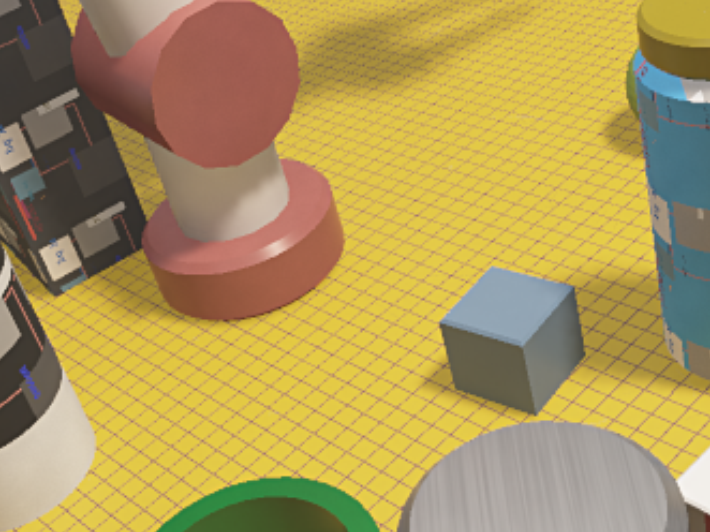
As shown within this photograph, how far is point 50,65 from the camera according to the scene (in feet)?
1.899

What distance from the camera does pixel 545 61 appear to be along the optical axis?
2.323ft

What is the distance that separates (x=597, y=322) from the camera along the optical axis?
1.679 ft

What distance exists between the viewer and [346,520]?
421mm

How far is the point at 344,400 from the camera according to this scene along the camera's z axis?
51.0 centimetres

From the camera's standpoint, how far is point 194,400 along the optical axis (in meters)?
0.533

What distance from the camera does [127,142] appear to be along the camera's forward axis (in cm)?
75.3

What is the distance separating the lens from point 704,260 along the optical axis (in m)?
0.427
